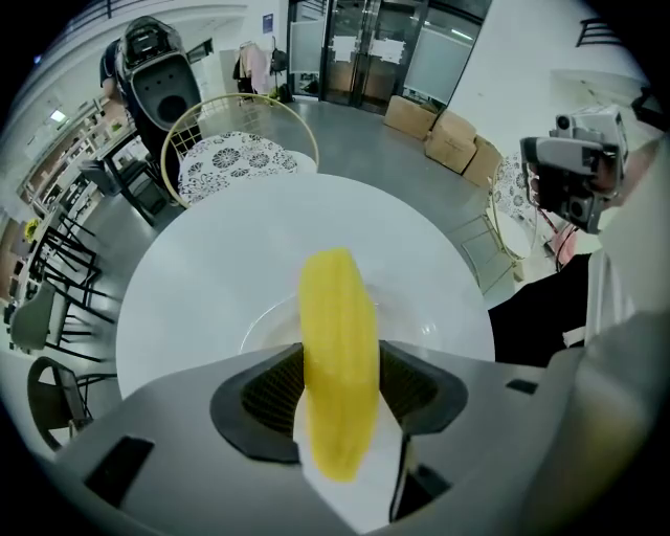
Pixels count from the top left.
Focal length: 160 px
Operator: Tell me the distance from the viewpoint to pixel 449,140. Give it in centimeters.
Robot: The depth is 151.9 centimeters.
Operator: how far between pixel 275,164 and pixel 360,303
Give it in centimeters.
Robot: 62.4 centimeters or so.
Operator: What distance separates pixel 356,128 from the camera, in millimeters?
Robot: About 2002 millimeters from the camera.
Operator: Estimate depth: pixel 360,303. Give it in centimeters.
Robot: I'd say 9.7 centimeters.
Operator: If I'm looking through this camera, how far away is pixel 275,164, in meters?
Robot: It's roughly 0.509 meters from the lens.
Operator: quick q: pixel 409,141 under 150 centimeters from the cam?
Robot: No
